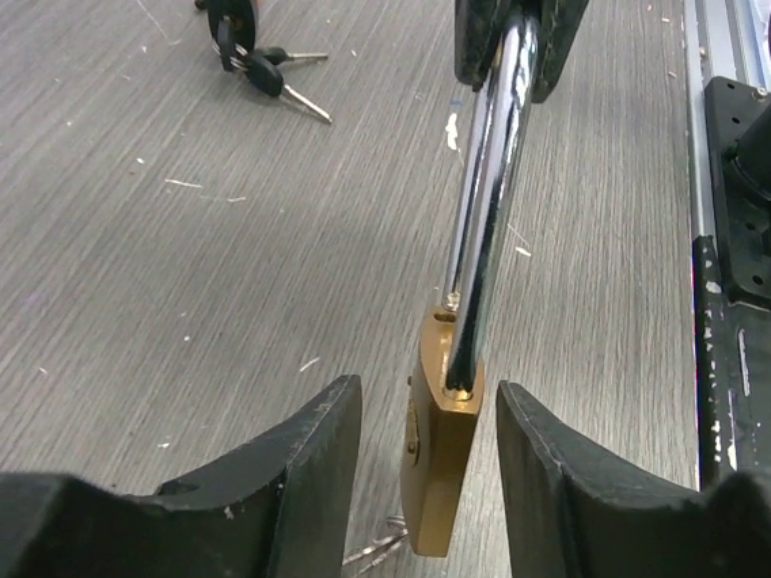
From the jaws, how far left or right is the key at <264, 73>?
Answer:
90 millimetres left
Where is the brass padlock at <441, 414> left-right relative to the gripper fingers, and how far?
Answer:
4 millimetres right
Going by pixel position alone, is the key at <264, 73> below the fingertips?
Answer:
no
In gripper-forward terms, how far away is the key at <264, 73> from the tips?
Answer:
204 millimetres
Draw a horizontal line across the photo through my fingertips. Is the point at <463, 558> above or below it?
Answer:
below
